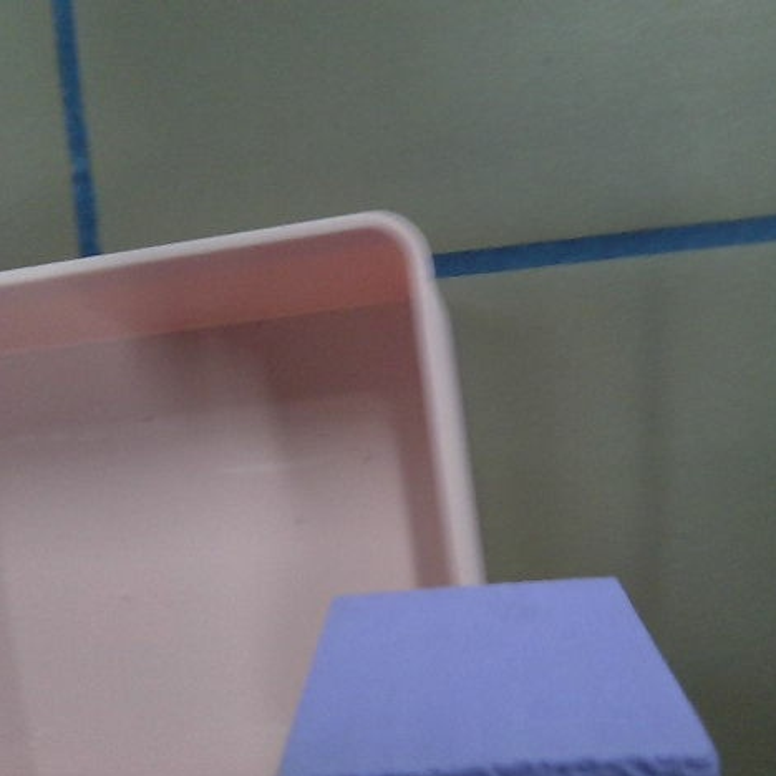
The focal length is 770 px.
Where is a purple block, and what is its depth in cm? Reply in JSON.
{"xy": [509, 687], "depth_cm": 9.9}
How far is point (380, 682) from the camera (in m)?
0.101
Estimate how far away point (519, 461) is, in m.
0.304
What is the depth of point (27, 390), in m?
0.337
